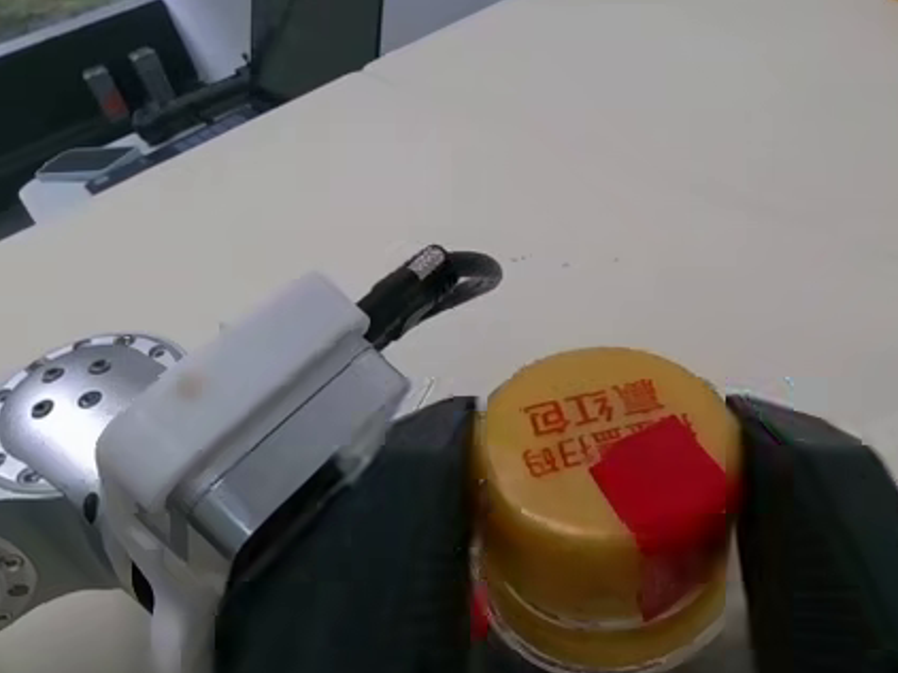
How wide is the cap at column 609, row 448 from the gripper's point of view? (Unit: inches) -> 0.9 inches.
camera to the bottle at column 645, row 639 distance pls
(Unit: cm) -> 9.0 centimeters.
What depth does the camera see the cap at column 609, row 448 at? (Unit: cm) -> 8.6 centimeters.
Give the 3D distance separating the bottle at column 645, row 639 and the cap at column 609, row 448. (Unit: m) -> 0.022 meters.
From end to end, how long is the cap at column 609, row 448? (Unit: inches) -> 1.4 inches.
